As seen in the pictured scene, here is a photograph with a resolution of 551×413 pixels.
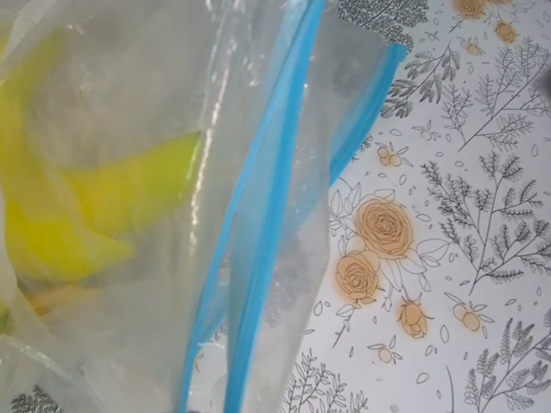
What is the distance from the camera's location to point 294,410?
0.770 ft

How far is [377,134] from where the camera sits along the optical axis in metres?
0.330

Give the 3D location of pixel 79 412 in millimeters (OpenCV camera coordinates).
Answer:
(-94, 94, 186)

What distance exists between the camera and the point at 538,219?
346 mm

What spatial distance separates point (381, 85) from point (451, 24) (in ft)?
0.358

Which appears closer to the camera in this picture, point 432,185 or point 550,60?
point 432,185

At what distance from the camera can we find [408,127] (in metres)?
0.342

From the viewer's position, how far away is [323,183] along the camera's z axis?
29.3cm

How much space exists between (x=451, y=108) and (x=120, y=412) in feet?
1.033

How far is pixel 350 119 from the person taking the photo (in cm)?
32.5

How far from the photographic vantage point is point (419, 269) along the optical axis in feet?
0.973

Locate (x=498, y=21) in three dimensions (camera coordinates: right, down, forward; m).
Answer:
(0.189, -0.155, 0.426)

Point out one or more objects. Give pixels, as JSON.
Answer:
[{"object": "zip-top bag", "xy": [151, 23]}]

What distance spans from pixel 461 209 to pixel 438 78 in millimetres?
108

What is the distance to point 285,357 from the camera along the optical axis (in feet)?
0.801

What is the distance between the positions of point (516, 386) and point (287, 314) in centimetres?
14.0
